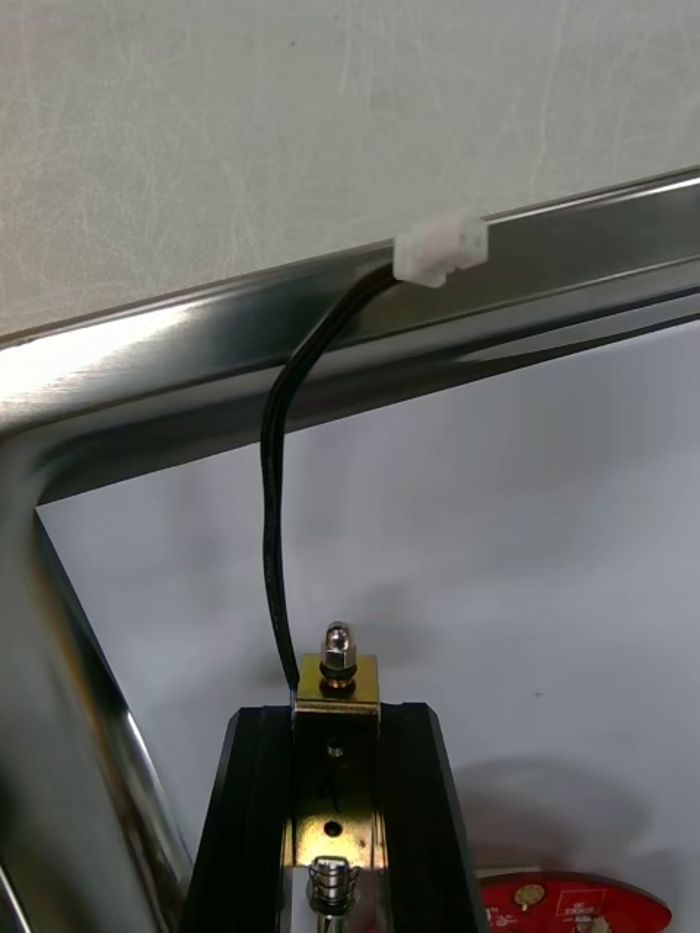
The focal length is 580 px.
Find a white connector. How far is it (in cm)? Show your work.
Position in the image: (442, 251)
Edge pixels: (393, 274), (486, 224)
Apparent span = sqrt((486 - 393)^2 + (274 - 224)^2) = 106 px
True span ≈ 1.4 cm
Depth = focal length * true span / apparent span = 580 * 1.4 / 106 = 7.7 cm
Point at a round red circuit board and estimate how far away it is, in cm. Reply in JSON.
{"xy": [576, 901], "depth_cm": 11.4}
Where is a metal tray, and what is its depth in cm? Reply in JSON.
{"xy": [174, 344], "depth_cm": 7.5}
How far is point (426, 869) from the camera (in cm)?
6.8
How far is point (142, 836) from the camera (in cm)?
11.2
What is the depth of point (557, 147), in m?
0.104
